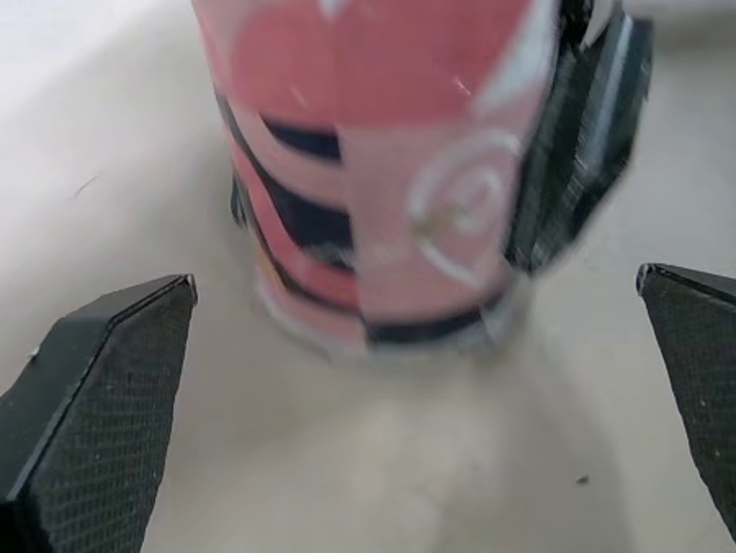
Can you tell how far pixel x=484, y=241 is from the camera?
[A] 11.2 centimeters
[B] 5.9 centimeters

A

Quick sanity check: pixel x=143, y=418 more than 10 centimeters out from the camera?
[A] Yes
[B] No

B

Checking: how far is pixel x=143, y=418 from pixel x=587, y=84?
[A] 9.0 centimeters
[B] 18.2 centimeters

A

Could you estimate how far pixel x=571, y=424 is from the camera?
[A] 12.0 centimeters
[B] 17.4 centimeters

A

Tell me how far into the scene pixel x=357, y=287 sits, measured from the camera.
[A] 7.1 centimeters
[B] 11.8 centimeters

B

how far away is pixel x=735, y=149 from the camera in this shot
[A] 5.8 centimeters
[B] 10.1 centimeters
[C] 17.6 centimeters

C

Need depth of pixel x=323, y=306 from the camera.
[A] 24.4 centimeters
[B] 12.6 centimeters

B

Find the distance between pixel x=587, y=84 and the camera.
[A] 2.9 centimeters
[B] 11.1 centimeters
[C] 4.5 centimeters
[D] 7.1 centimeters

B

